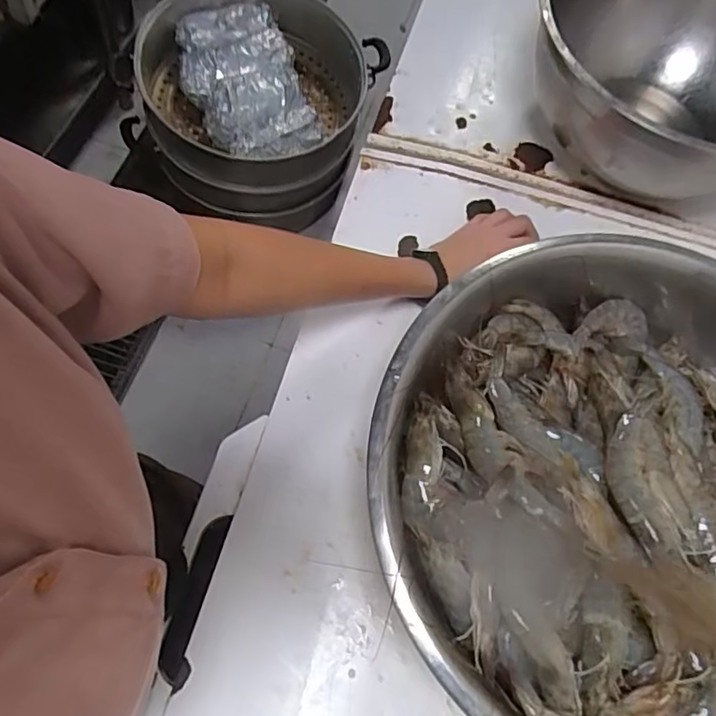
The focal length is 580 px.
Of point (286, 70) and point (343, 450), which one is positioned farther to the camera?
point (286, 70)

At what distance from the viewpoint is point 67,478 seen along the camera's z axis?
0.27 meters

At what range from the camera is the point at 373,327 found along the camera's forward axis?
1.853 ft

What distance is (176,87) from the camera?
5.000ft

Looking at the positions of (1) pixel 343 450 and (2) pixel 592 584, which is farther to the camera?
(1) pixel 343 450

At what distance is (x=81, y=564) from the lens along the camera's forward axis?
0.887ft

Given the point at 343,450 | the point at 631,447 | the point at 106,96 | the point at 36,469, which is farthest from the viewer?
the point at 106,96

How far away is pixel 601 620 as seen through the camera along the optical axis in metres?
0.36

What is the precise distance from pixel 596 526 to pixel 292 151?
1.19 m

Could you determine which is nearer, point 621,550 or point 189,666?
point 621,550

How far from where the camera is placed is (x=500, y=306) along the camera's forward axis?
470 millimetres

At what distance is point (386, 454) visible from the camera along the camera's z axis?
0.38 meters

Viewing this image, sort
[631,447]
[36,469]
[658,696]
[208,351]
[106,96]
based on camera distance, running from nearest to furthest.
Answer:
[36,469]
[658,696]
[631,447]
[208,351]
[106,96]

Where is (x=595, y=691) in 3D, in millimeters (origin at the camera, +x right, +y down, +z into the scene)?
(139, 196, 340)

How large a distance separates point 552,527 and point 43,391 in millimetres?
310

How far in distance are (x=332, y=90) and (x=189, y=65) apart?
0.39 meters

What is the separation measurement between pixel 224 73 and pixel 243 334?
655 mm

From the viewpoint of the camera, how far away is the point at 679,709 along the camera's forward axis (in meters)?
0.34

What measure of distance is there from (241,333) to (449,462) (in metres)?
1.20

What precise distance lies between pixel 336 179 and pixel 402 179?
2.829 ft

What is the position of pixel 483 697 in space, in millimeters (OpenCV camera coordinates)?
(72, 195, 332)

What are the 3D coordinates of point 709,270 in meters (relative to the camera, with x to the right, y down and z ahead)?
(0.272, -0.067, 0.454)

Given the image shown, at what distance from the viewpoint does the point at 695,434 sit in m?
0.44
